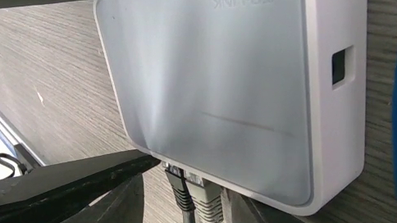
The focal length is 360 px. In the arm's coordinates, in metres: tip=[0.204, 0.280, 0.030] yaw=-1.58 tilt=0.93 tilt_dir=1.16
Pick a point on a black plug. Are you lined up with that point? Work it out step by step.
Black plug: pixel (176, 180)
Going straight down, the gripper lands at: (184, 184)
Error right in the picture ≈ -0.010 m
Error up in the picture ≈ -0.005 m
Picture right, in the arm's axes = (cos(yaw), sin(yaw)) = (cos(-1.58), sin(-1.58)) = (-0.009, -1.000)
Picture up, in the arm's axes = (-sin(yaw), cos(yaw)) = (1.000, -0.009)
Move = error right × picture right + error up × picture up = -0.010 × (-0.009, -1.000) + (-0.005) × (1.000, -0.009) = (-0.005, 0.010) m
Target = tip + move = (0.204, 0.280) + (-0.005, 0.010) = (0.199, 0.290) m
Distance to move = √((-0.005)² + 0.010²) = 0.011 m
Lined up (within 0.02 m)? 0.011 < 0.02, so yes
